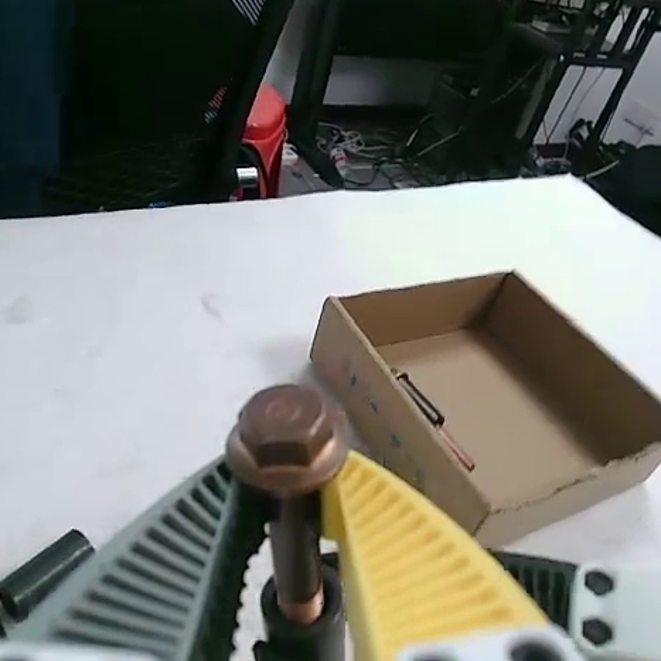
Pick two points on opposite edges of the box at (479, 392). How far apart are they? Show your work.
Physical size: about 17.7 cm
Edge pixels: (358, 294), (609, 497)
Apparent size = sqrt((609 - 358)^2 + (497 - 294)^2) = 323 px
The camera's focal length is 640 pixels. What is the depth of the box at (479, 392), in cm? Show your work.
Depth = focal length * physical size / apparent size = 640 * 17.7 / 323 = 35.1 cm
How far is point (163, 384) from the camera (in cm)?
36.1
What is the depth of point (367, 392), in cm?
34.3
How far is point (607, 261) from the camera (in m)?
0.592
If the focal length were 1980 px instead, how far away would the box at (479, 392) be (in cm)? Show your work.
Depth = focal length * physical size / apparent size = 1980 * 17.7 / 323 = 108.5 cm
